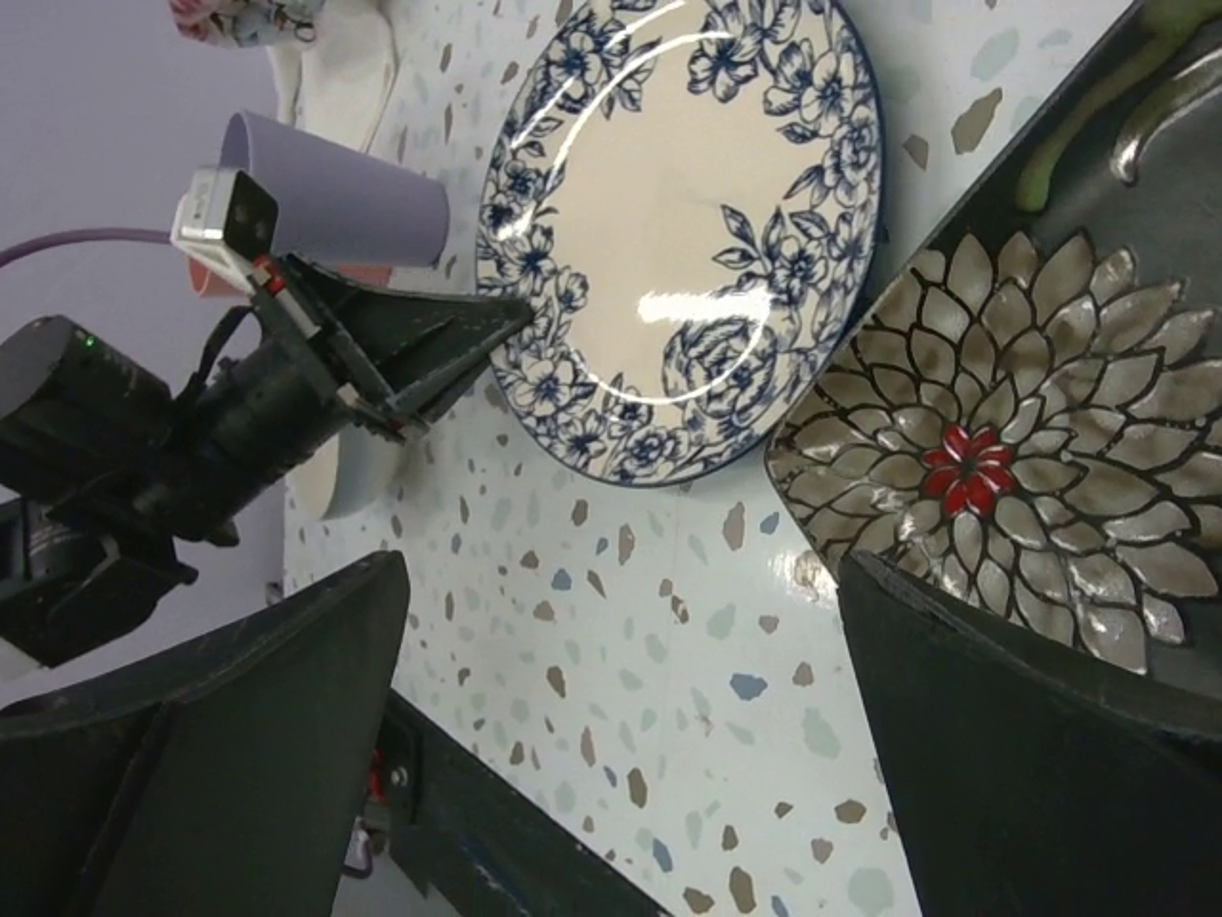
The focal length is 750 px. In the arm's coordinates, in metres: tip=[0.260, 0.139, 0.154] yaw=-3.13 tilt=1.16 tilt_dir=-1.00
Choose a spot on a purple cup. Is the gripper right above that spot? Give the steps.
Purple cup: at (354, 209)
Where the gripper would land: (953, 531)
Gap right in the picture ≈ -0.337 m
Gap up in the picture ≈ 0.181 m
Picture right, in the arm's axes = (cos(yaw), sin(yaw)) = (cos(-3.13), sin(-3.13)) = (-1.000, -0.012)
Picture up, in the arm's axes = (-sin(yaw), cos(yaw)) = (0.012, -1.000)
Move = gap right × picture right + gap up × picture up = -0.337 × (-1.000, -0.012) + 0.181 × (0.012, -1.000) = (0.339, -0.177) m
New position = tip + move = (0.260, 0.139) + (0.339, -0.177) = (0.599, -0.038) m
Distance to move = √(0.339² + (-0.177)²) = 0.382 m
Lined up (within 0.02 m)? 0.382 ≥ 0.02, so no
